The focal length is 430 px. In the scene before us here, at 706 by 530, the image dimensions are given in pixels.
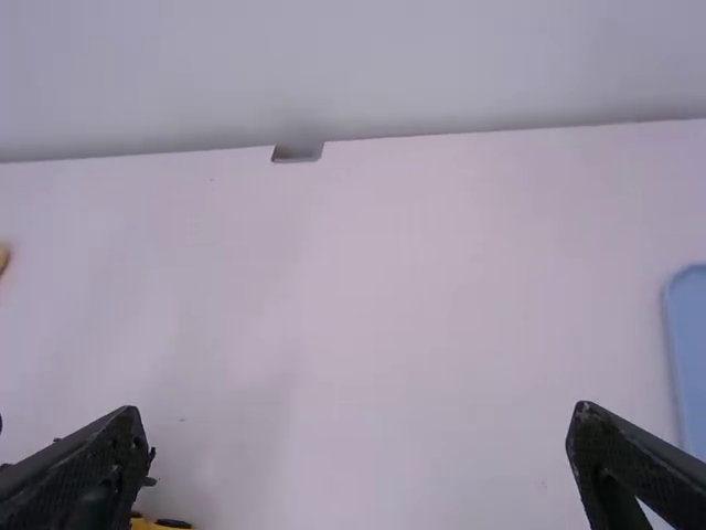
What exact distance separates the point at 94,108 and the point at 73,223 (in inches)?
6.20

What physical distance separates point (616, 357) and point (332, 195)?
0.309 meters

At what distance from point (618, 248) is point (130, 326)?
0.478 metres

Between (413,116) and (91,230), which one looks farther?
(91,230)

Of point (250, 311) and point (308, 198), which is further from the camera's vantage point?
point (308, 198)

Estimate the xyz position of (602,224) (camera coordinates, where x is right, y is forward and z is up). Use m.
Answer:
(0.225, 0.389, 0.041)

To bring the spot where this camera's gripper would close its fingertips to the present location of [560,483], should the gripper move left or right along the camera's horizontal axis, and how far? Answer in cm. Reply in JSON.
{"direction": "right", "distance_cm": 14.3}

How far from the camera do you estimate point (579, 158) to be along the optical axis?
0.432 m

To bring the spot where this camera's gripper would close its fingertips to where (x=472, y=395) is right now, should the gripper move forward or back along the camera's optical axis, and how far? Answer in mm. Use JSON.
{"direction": "forward", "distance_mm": 246}

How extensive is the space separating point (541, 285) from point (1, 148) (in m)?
0.806

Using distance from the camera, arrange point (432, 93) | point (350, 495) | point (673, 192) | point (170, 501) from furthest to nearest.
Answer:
point (432, 93) → point (673, 192) → point (170, 501) → point (350, 495)

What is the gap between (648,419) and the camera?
0.305 m

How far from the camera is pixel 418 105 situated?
49.2cm

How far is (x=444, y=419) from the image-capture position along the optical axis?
1.106 ft

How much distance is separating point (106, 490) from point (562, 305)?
356 mm

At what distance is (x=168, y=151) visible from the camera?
623 millimetres

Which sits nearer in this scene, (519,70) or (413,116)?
(519,70)

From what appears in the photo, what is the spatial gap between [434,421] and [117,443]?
0.288 m

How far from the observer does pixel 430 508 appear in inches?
12.15

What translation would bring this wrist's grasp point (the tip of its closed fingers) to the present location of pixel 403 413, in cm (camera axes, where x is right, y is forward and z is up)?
(3.8, 25.1, -8.0)

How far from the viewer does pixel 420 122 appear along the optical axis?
1.674 feet

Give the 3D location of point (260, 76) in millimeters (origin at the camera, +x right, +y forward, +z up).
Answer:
(-107, 492, 221)

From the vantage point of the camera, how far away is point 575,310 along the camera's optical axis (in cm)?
35.6

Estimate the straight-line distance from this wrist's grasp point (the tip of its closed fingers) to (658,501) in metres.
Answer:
0.055

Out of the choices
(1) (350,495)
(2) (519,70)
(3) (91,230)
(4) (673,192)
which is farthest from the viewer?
(3) (91,230)

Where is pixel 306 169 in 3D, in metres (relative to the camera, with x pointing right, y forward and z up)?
(-0.057, 0.510, 0.119)

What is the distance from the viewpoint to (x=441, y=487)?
0.314m
